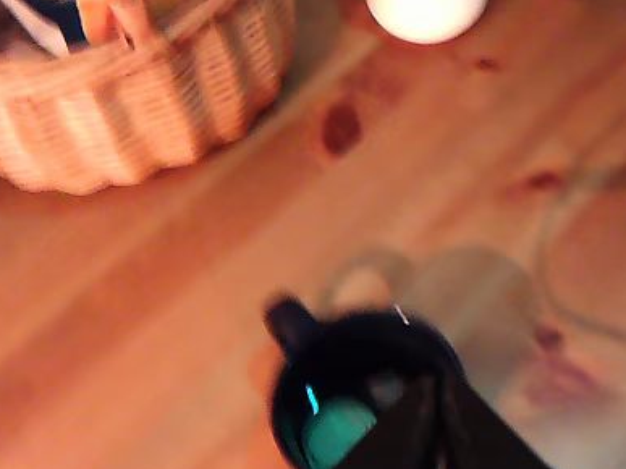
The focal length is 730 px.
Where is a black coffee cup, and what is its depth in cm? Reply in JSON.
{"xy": [350, 364], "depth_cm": 34.7}
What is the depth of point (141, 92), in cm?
38.4
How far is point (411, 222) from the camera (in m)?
0.450
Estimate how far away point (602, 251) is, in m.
0.439
